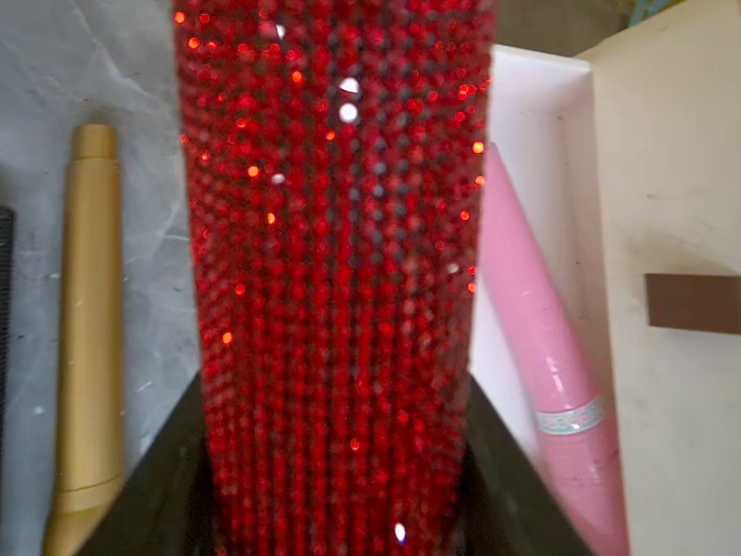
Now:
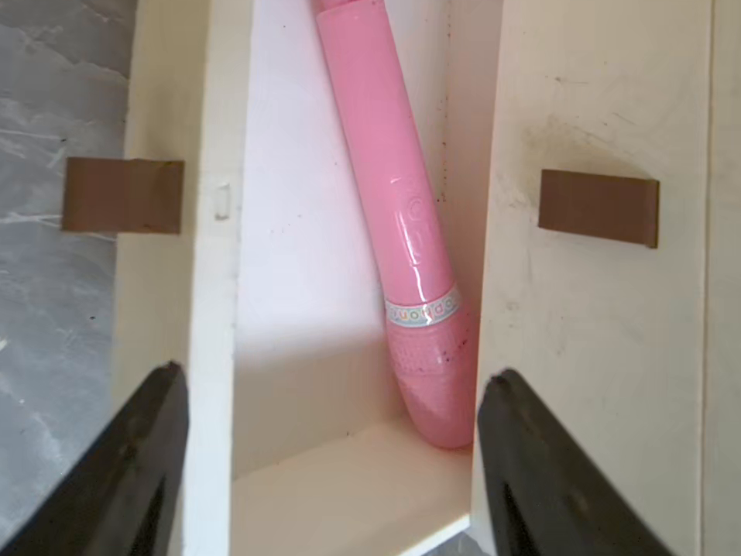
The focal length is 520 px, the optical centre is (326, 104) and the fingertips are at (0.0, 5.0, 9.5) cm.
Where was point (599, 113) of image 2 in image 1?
[686, 222]
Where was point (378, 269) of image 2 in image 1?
[524, 380]
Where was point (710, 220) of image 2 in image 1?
out of view
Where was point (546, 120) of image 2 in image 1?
[644, 231]
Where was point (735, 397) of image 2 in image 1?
out of view
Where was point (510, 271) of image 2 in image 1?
[635, 370]
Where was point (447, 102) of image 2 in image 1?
[573, 224]
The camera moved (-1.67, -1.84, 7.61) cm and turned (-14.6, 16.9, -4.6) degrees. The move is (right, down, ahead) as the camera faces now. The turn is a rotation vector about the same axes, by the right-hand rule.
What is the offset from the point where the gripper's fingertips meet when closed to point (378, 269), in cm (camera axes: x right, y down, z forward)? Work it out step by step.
Same point in image 1: (524, 380)
Lens distortion: small, but non-square pixels can throw off triangulation
Estimated depth ~ 26.7 cm
Right of the camera ~ 2.7 cm
Down from the camera ~ 8.0 cm
Offset = (right, down, depth) - fingertips = (2.7, 8.0, 26.7) - (0.0, 5.0, 9.5) = (2.7, 3.0, 17.2) cm
Between the fingers? no
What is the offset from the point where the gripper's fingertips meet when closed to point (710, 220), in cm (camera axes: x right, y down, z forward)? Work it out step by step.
Same point in image 1: out of view, so can't triangulate
Estimated depth ~ 15.6 cm
Right of the camera ~ 11.6 cm
Down from the camera ~ 3.3 cm
Offset = (right, down, depth) - fingertips = (11.6, 3.3, 15.6) - (0.0, 5.0, 9.5) = (11.6, -1.7, 6.1) cm
Between the fingers? no
